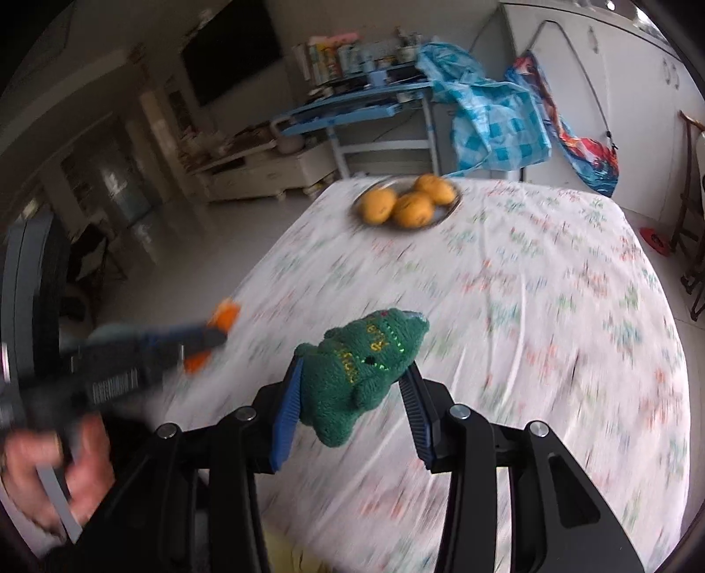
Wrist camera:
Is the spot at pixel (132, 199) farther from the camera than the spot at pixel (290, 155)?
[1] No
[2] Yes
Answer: [2] Yes
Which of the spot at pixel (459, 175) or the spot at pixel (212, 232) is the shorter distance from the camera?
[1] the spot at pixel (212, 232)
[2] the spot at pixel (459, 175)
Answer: [2] the spot at pixel (459, 175)
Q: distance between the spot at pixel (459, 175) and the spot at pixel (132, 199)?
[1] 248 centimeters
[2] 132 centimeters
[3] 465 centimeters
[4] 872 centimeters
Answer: [3] 465 centimeters
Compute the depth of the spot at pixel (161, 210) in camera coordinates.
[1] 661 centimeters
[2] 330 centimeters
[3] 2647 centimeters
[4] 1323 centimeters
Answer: [2] 330 centimeters
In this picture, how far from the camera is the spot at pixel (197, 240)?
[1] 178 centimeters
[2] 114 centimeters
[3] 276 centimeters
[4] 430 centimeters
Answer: [1] 178 centimeters
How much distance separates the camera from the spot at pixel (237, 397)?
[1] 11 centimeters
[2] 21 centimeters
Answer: [2] 21 centimeters
